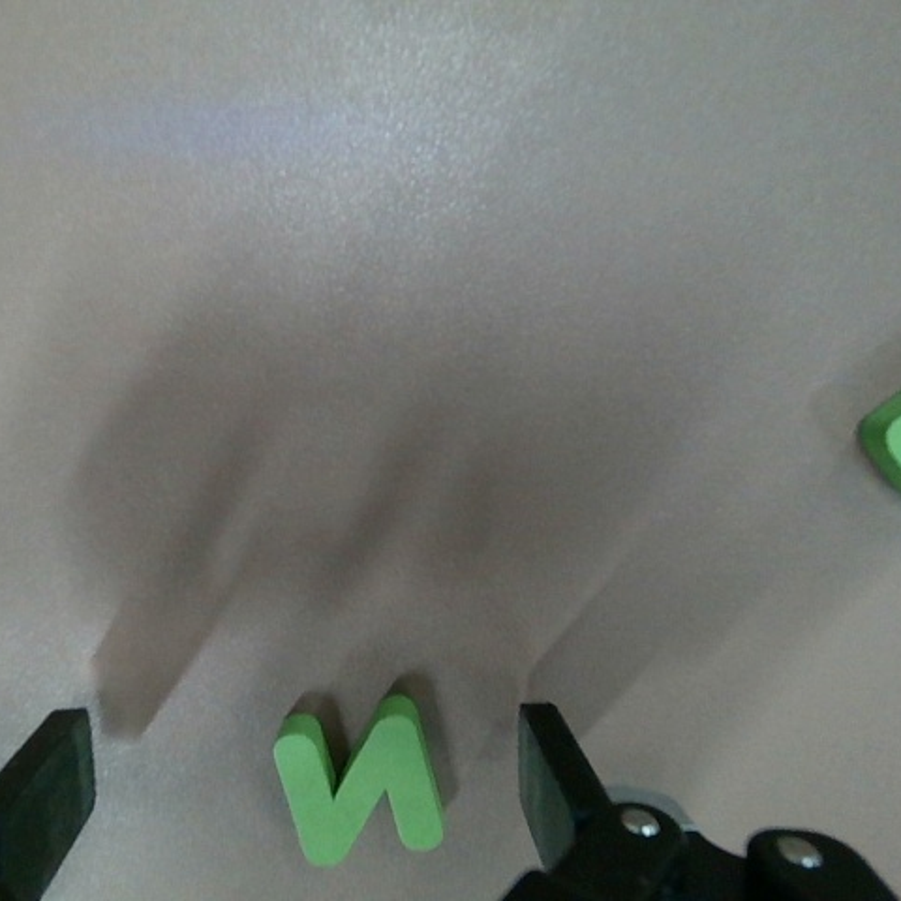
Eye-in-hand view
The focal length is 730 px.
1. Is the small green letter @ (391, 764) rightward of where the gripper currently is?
yes
